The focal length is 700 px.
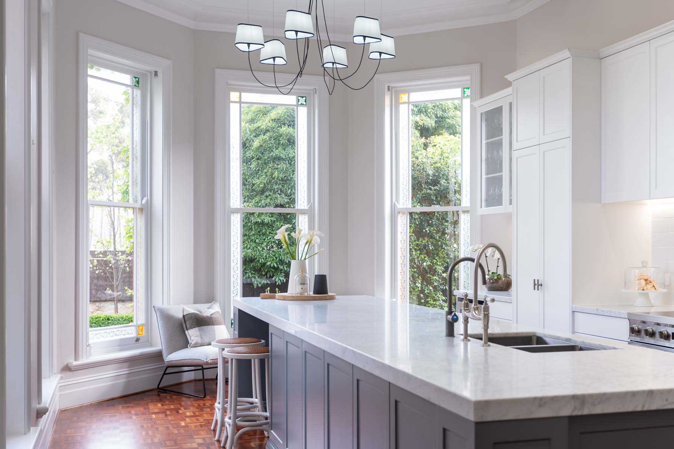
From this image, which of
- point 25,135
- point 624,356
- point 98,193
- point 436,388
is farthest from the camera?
point 98,193

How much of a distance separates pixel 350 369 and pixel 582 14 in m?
4.02

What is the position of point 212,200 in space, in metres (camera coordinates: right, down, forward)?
(-1.21, -0.23, 7.00)

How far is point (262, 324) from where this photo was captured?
5.22 meters

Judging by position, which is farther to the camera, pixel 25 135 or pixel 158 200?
pixel 158 200

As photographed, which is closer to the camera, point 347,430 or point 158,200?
point 347,430

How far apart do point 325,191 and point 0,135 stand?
4.94 m

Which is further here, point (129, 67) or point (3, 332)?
point (129, 67)

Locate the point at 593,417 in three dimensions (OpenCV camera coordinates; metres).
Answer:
(0.70, 0.53, 1.84)

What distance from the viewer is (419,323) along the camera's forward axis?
11.5 ft

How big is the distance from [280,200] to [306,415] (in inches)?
161

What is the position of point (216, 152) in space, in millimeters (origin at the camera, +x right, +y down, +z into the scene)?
(-1174, -698, 7021)

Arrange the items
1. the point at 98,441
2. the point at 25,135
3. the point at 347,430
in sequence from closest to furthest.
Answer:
1. the point at 347,430
2. the point at 25,135
3. the point at 98,441

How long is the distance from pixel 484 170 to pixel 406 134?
1202 millimetres

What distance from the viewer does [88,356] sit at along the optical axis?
602 centimetres

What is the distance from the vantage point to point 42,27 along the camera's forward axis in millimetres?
4915

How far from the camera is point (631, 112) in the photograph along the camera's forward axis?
4544 millimetres

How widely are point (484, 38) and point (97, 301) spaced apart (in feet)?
14.1

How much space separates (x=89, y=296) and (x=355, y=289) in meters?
2.59

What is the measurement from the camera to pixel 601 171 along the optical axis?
4826 mm

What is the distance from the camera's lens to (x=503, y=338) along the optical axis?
3063mm

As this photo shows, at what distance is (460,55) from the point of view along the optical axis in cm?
689

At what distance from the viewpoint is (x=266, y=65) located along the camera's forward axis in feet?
23.4
